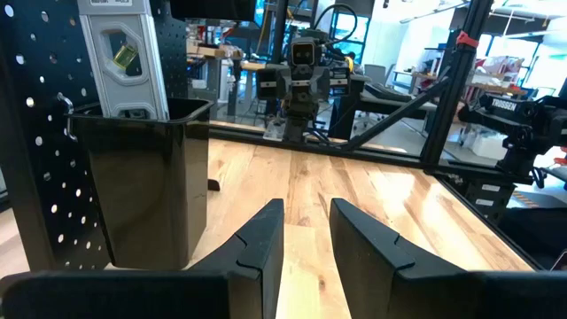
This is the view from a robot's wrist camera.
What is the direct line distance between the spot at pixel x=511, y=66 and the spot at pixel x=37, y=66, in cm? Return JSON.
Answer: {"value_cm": 466.9}
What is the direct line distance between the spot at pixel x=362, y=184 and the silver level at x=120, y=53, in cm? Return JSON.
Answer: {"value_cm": 53.0}
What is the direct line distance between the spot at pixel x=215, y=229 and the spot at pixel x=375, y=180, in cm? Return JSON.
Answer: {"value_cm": 40.5}
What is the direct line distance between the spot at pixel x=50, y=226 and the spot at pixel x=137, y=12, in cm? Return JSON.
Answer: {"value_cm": 17.7}
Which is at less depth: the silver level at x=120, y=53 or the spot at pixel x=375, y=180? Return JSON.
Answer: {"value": "silver level at x=120, y=53"}
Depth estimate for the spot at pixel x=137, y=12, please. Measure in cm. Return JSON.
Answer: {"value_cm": 19.4}
